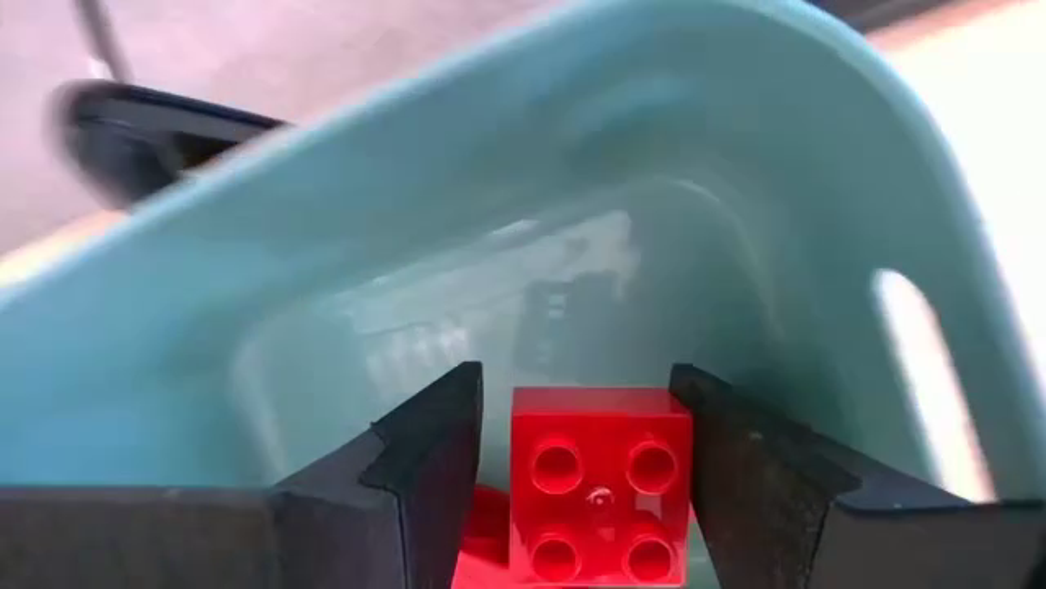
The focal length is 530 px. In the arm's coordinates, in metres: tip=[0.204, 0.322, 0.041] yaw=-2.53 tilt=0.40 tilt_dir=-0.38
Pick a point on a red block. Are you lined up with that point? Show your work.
Red block: at (600, 481)
Spot straight below the gripper: (576, 392)
Offset right in the image ≈ 0.007 m
Offset up in the image ≈ -0.011 m
Image right, in the arm's axes = (cos(yaw), sin(yaw)) = (cos(-2.53), sin(-2.53)) = (-0.819, -0.574)
Image up, in the arm's axes = (-sin(yaw), cos(yaw)) = (0.574, -0.819)
Move = offset right × image right + offset up × image up = 0.007 × (-0.819, -0.574) + (-0.011) × (0.574, -0.819) = (-0.012, 0.005) m
New position = tip + move = (0.204, 0.322) + (-0.012, 0.005) = (0.192, 0.327) m
Length of the move = √((-0.012)² + 0.005²) = 0.013 m
Lined up (within 0.02 m)? 0.013 < 0.02, so yes
